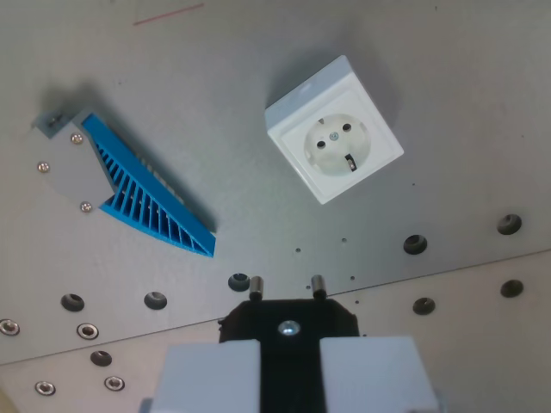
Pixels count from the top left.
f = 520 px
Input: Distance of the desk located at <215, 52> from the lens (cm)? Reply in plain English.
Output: The estimated depth of the desk located at <215, 52> from the camera is 33.2 centimetres.
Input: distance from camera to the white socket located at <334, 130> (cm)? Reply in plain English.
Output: The estimated depth of the white socket located at <334, 130> from the camera is 32.2 centimetres.
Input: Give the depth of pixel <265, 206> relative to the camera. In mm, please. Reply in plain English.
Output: From the viewpoint of this photo, pixel <265, 206> is 381 millimetres away.
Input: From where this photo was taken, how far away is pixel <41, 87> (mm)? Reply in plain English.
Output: Pixel <41, 87> appears at a camera distance of 343 millimetres.
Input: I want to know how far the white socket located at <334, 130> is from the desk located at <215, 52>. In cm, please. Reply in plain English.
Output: Going straight from the white socket located at <334, 130> to the desk located at <215, 52> covers 8.9 centimetres.
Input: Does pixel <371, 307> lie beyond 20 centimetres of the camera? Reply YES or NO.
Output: YES.
